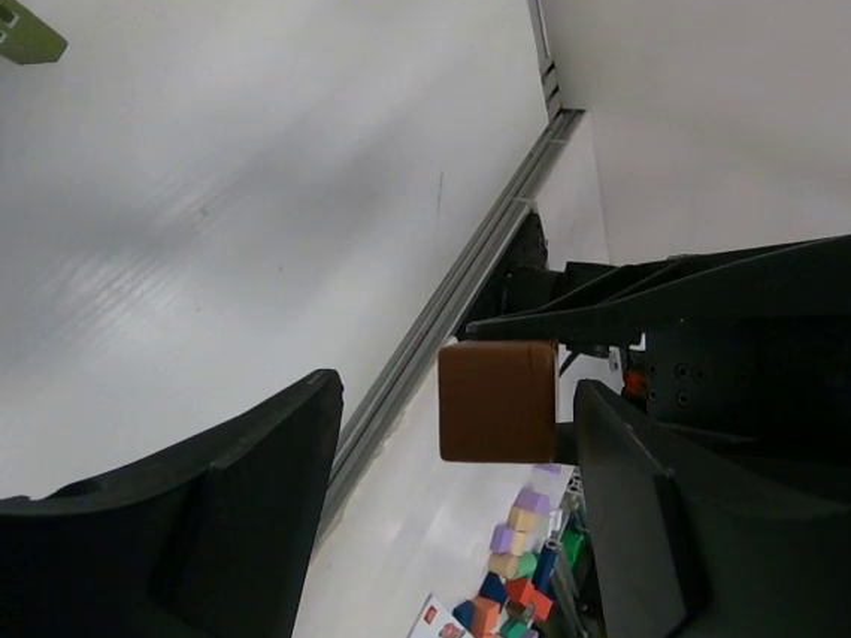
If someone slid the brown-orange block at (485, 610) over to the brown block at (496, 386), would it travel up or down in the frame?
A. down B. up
B. up

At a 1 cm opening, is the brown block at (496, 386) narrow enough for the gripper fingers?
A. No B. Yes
A. No

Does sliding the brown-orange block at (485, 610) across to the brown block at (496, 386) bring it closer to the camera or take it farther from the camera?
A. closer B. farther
A. closer

